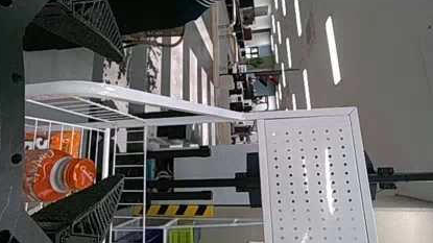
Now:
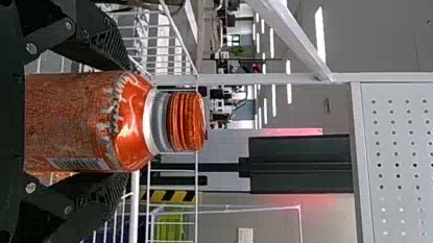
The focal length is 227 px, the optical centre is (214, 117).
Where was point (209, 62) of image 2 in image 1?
[226, 77]
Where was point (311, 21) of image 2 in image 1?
[322, 32]
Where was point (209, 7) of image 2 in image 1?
[222, 25]
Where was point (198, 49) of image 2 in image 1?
[215, 66]
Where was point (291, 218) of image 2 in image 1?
hidden
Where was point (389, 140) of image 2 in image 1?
[286, 164]
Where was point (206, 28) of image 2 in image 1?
[221, 45]
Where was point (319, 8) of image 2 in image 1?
[329, 18]
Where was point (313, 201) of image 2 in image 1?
hidden
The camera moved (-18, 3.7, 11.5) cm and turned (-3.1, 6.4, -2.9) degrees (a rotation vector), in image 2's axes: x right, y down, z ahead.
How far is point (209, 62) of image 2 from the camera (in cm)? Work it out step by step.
Same point in image 1: (226, 77)
Lens distortion: small
Without the rotation = (226, 77) rotated by (3.1, -6.4, 2.9) degrees = (203, 64)
Parallax in x = 203 − 209 = -6 px, too small to triangulate
Depth by eye ≈ 740.8 cm
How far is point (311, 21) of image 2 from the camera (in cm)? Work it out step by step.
Same point in image 1: (322, 32)
Lens distortion: small
Without the rotation = (322, 32) rotated by (3.1, -6.4, 2.9) degrees = (299, 27)
Parallax in x = 299 − 311 = -12 px
Pixels from centre = 299 − 214 = 85 px
Depth = (focal length × move right − pixels from centre × move ahead) / parallax = (227 × (-18) − 85 × 11.5) / (-12) = (-4086 − 977.5) / (-12) = -5063.5 / (-12) = 422.0 cm
